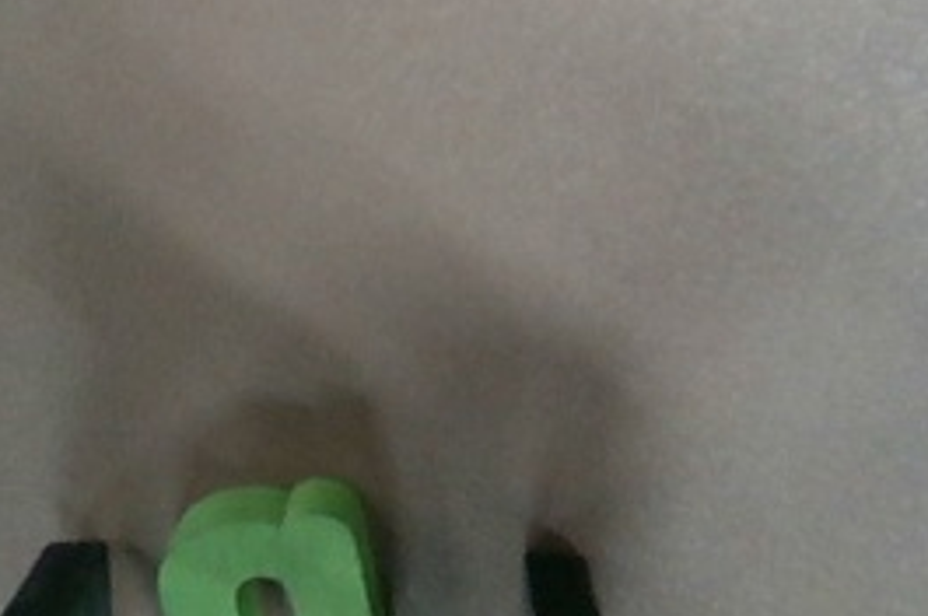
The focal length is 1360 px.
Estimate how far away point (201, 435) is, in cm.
15.1
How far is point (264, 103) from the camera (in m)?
0.14
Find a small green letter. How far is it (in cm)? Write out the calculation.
Location: (306, 540)
Opposite edges: (162, 612), (377, 585)
Size in pixels = √((377 − 162)² + (612 − 585)²) = 217 px
Physical size ≈ 2.4 cm
Distance = focal length × physical size / size in pixels = 1360 × 2.4 / 217 = 15.0 cm
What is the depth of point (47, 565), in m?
0.15
